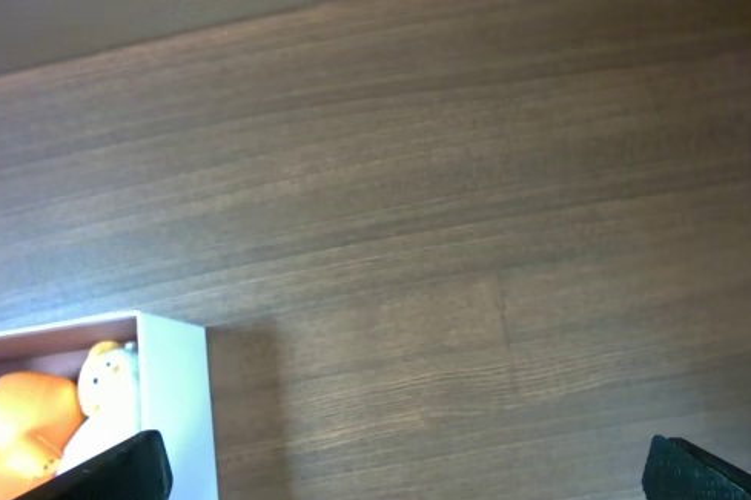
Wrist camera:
1. do i go right to grab the orange toy? Answer yes or no.
No.
2. How much does the wrist need to advance for the fingertips to be even with the plush duck near x=108, y=375? A rough figure will do.
21cm from the fingertips.
3. The orange toy — how far ahead of the fingertips along the approach axis? A rough figure will do.
Around 18cm to go.
4. Quick one: lateral offset from the jaws to the plush duck near x=108, y=375? A rough figure will do.
Close to 22cm to the left.
